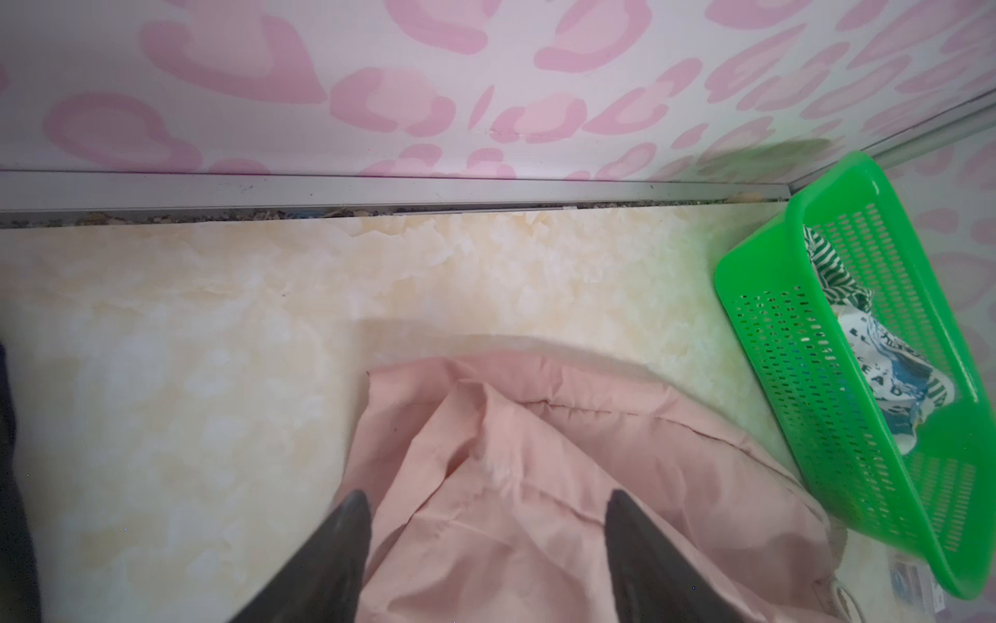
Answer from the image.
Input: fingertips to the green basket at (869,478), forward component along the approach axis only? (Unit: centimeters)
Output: 15.4 cm
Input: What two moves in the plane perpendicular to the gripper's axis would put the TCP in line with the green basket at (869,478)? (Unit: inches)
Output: right: 13.9 in, down: 7.2 in
